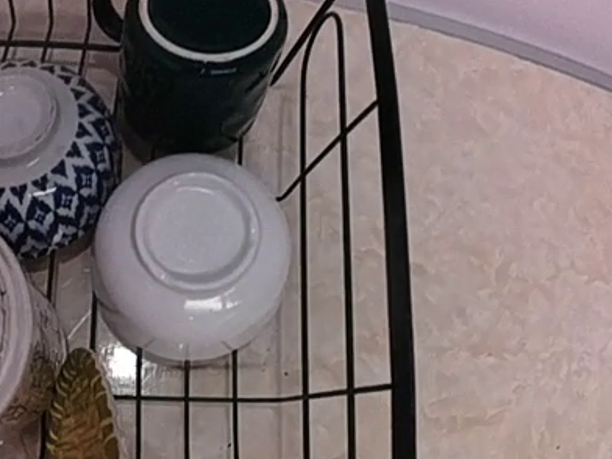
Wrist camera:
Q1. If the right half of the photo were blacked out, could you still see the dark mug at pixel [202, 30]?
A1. yes

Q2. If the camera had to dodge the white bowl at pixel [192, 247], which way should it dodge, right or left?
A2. right

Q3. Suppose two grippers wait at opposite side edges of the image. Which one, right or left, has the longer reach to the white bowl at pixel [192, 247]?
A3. right

